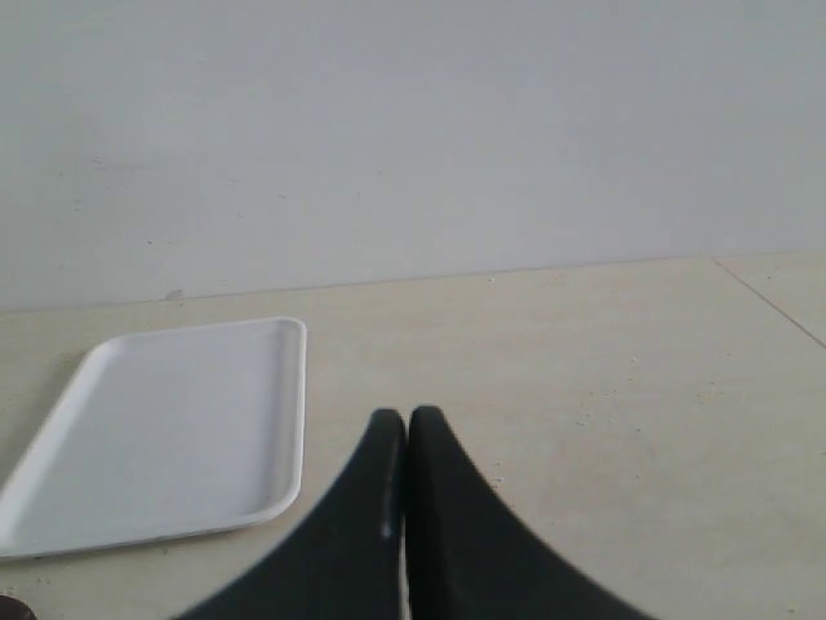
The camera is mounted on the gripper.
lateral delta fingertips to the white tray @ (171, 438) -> Looks like 171 millimetres left.
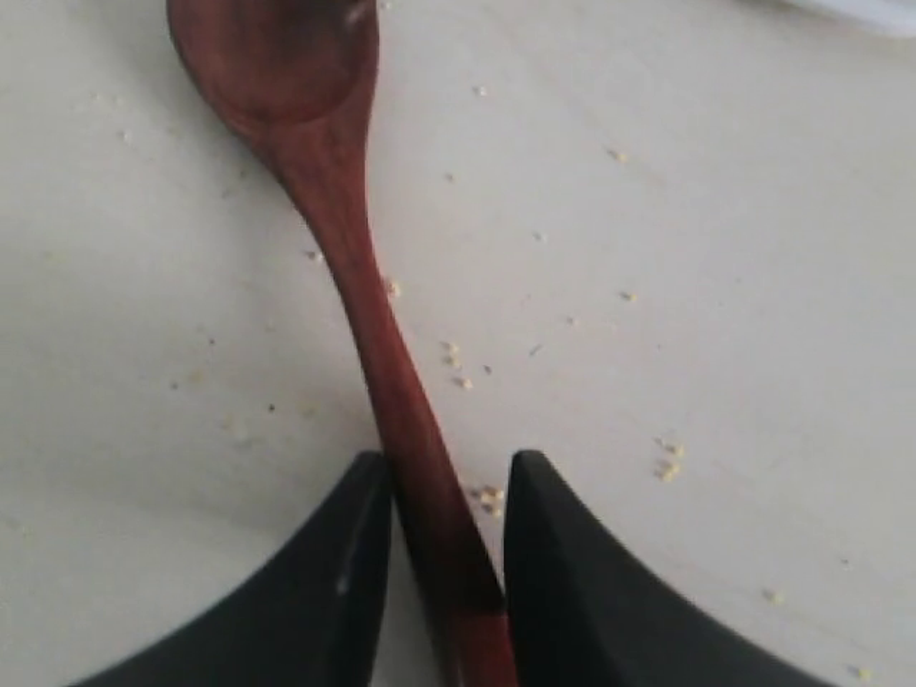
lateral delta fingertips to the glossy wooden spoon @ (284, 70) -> Looks like 33 millimetres left.
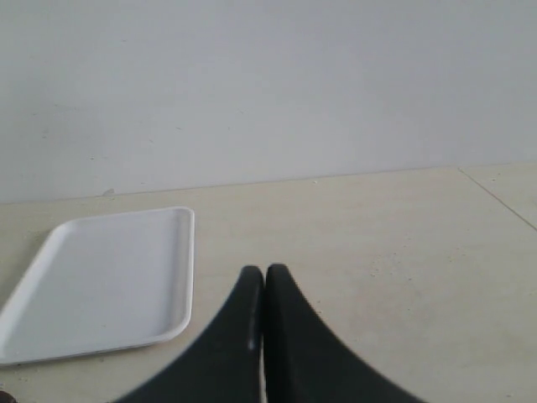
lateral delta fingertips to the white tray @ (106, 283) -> Looks like 177 millimetres left.
